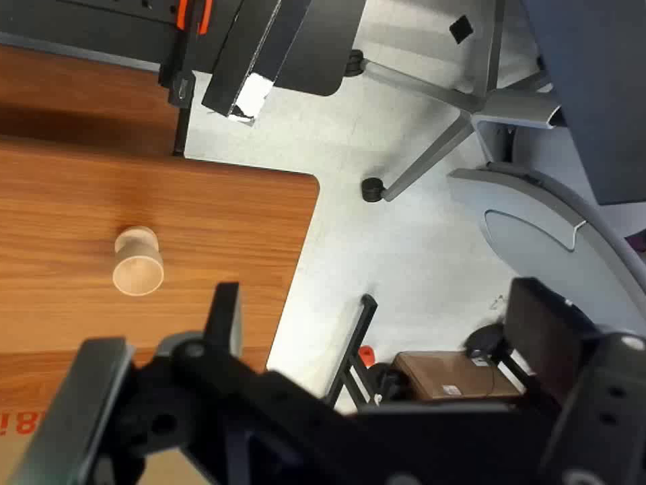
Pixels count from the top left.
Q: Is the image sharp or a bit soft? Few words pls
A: A bit soft and grainy
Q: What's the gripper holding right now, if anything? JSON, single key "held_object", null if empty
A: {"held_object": null}
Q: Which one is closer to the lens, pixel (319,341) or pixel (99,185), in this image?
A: Pixel (99,185), it seems.
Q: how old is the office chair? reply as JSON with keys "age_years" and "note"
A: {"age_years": null, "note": "can't tell the chair's age from a photo"}
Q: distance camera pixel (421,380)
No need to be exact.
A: The depth is 1.61 meters.
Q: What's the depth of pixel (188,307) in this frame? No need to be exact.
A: Roughly 0.57 meters from the viewpoint.
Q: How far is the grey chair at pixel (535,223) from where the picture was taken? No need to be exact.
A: About 0.74 meters.
